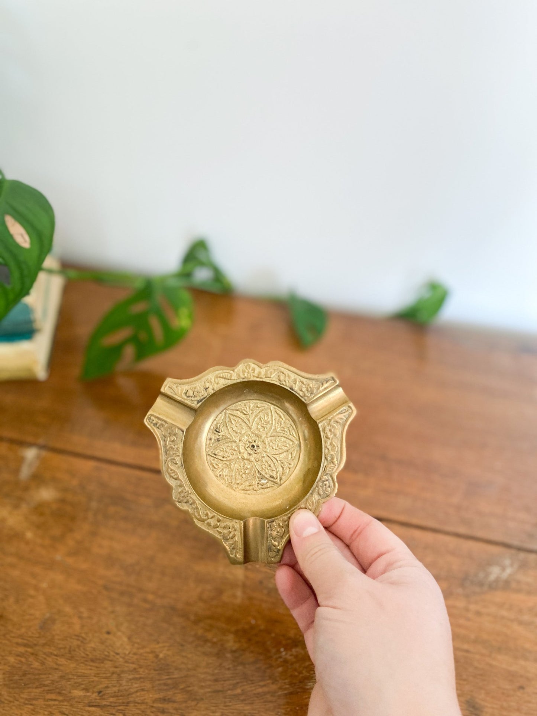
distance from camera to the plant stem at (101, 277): 0.538 m.
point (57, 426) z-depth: 0.507 m.
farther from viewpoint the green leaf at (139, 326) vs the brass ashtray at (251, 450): The green leaf.
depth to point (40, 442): 0.499 m.
